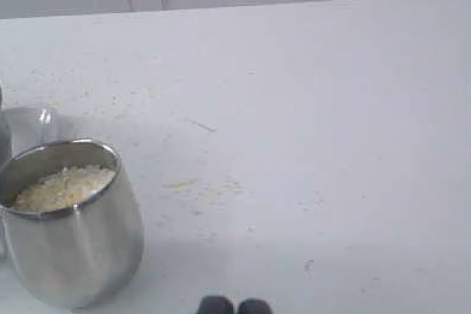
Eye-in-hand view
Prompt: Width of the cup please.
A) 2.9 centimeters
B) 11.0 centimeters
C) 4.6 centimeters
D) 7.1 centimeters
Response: D

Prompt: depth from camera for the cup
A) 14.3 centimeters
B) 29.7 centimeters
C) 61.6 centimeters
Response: B

